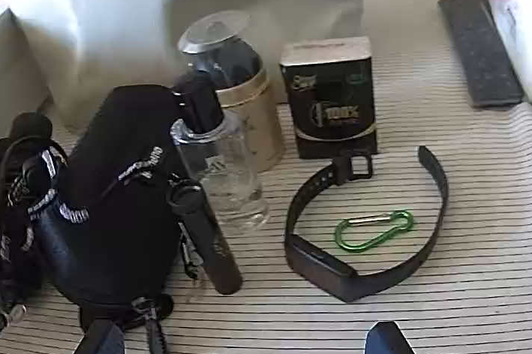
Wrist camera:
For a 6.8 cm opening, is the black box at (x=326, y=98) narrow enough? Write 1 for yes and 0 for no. 1
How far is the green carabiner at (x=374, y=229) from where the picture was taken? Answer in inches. Estimated at 9.8 in.
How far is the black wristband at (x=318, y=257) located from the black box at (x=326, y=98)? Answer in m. Around 0.095 m.
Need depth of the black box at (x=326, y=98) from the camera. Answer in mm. Estimated at 258 mm.
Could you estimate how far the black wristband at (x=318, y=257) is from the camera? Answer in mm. 221 mm or so.
